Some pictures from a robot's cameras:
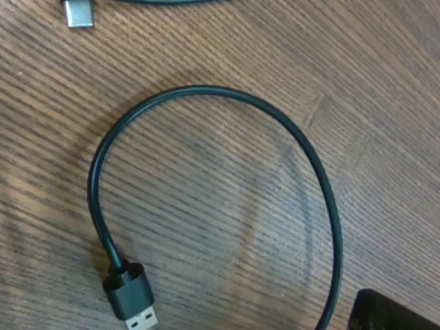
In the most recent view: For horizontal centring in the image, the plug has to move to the right.
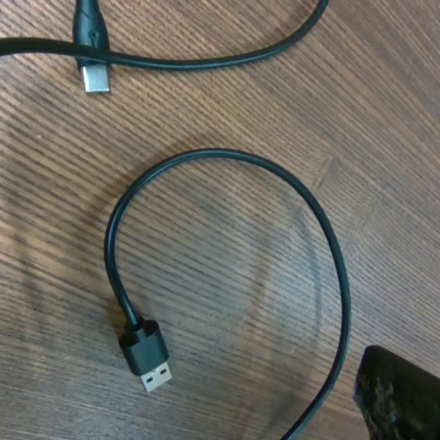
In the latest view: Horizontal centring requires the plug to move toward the right.
